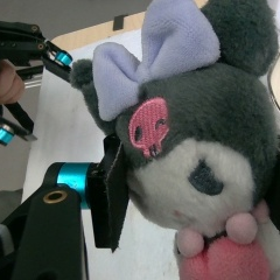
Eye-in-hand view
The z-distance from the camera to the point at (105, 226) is 73 mm.
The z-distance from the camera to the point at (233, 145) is 60 mm.
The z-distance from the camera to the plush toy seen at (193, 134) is 60 mm.
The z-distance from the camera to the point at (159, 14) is 62 mm.
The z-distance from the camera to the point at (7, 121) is 258 mm.
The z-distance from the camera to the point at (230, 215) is 63 mm.
